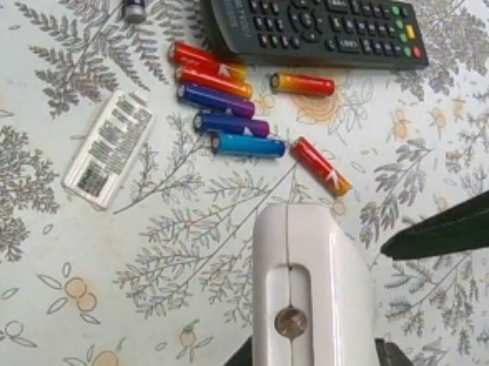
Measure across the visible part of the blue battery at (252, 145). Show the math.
True size ~ 4.3 cm
Edge pixels: (211, 142), (286, 148)
Size in pixels = sqrt((286 - 211)**2 + (148 - 142)**2) = 75 px
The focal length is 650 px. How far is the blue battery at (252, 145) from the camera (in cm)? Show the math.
Depth = focal length * true size / size in pixels = 650 * 4.3 / 75 = 37.3 cm
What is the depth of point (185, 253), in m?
0.326
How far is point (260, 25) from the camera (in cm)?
35.0
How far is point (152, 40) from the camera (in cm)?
33.5
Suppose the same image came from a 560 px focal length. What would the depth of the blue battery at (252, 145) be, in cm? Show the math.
Depth = focal length * true size / size in pixels = 560 * 4.3 / 75 = 32.1 cm
